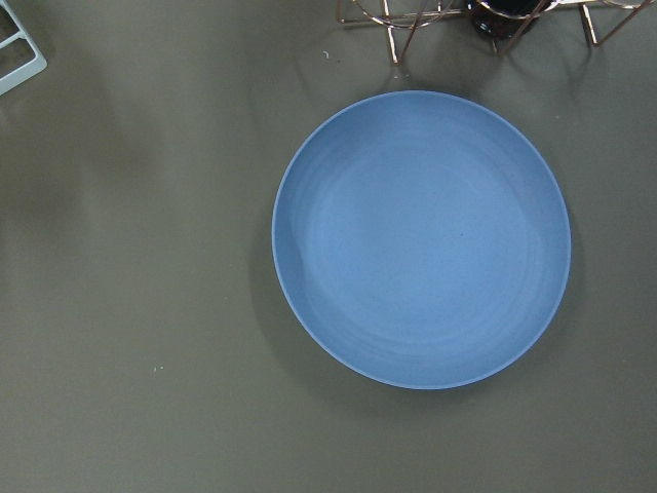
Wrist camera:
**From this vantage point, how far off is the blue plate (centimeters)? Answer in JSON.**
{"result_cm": 38.2}

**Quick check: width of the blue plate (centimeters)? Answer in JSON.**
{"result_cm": 22.9}

